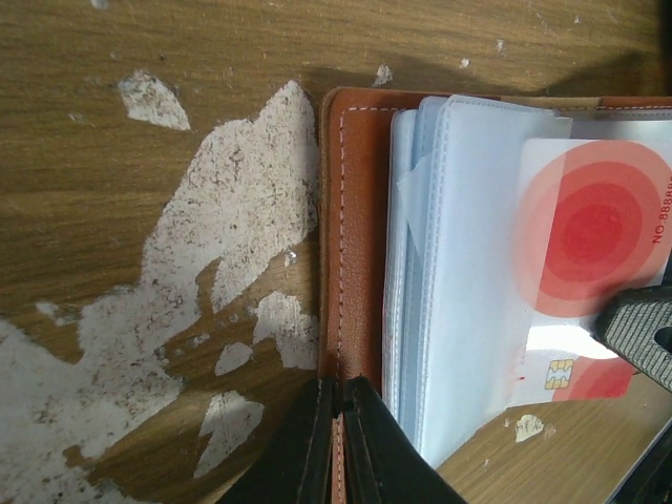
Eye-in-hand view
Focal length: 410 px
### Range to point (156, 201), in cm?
6.5 centimetres

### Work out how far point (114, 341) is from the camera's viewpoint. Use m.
0.066 metres

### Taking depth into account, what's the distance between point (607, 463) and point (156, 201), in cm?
33.7 centimetres

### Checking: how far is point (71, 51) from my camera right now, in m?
0.054 metres

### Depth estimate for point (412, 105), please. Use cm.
8.7 centimetres

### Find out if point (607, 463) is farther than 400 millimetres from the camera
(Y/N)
N

